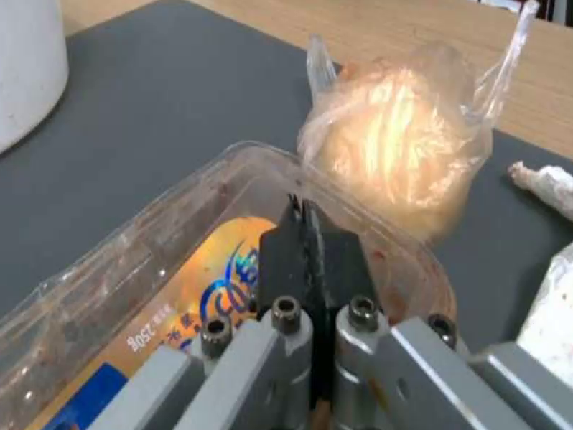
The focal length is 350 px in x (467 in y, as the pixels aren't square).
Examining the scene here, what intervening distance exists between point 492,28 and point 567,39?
6.8 cm

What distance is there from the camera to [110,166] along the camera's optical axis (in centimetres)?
19.7

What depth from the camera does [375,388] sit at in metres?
0.089

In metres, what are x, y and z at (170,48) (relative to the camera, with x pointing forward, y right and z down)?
(0.288, -0.096, -0.104)

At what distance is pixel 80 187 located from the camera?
18.6 cm

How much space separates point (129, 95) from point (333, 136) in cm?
15.6

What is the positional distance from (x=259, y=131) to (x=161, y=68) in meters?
0.101

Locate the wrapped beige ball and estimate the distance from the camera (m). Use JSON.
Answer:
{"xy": [398, 151], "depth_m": 0.160}

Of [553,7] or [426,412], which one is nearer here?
[426,412]

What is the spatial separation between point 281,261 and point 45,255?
0.391ft

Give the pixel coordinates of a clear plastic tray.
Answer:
[142, 301]

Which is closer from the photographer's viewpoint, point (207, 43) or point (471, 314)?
point (471, 314)

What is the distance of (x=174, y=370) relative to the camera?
7.2 centimetres

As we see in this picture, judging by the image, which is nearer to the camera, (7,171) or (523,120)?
(7,171)

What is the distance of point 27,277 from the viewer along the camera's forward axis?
0.494 ft

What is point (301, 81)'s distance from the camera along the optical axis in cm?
26.6

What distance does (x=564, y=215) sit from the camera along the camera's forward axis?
19.4 centimetres

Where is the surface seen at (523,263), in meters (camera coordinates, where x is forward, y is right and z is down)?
(0.172, 0.115, 0.018)

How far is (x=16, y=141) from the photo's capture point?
20.4 cm
